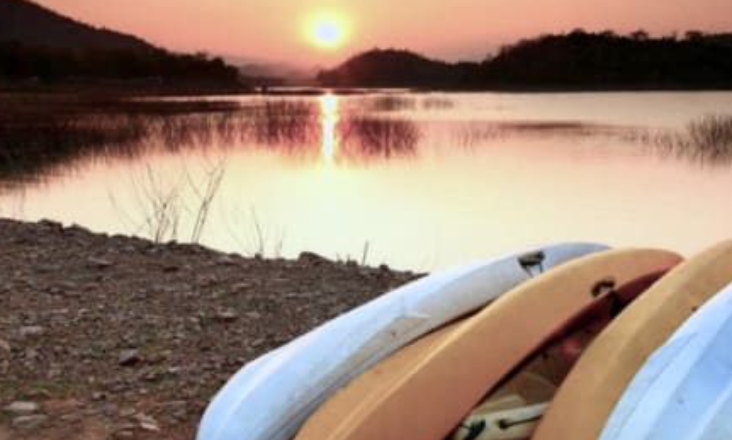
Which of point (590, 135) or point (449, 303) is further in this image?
point (590, 135)

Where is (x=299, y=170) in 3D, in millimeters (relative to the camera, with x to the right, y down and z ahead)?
(-1181, -890, 15933)

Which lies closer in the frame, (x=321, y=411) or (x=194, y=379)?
(x=321, y=411)

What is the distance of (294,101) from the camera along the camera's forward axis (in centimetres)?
3470

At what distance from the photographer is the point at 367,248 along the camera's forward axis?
9286mm

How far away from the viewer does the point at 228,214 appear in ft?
37.3

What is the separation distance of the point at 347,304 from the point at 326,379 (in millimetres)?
2434

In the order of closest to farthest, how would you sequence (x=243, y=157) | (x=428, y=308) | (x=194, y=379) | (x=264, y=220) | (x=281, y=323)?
(x=428, y=308) → (x=194, y=379) → (x=281, y=323) → (x=264, y=220) → (x=243, y=157)

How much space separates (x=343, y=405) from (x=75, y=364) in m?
2.04

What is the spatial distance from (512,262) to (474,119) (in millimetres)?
26160

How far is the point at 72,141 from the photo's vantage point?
709 inches

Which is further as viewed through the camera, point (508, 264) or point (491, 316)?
point (508, 264)

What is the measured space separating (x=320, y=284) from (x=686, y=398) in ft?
12.1

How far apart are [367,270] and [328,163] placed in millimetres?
10464

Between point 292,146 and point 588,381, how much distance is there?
1685 cm

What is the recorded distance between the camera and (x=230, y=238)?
9.77 m

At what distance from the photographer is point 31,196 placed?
13035 mm

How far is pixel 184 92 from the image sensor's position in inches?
1855

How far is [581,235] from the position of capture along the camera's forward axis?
10516 millimetres

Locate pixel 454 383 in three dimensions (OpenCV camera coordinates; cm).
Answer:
(26, 47, 255)

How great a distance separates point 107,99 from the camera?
33602mm

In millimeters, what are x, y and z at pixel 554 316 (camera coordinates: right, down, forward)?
(615, 316, 2830)

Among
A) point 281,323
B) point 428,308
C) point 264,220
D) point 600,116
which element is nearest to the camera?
point 428,308
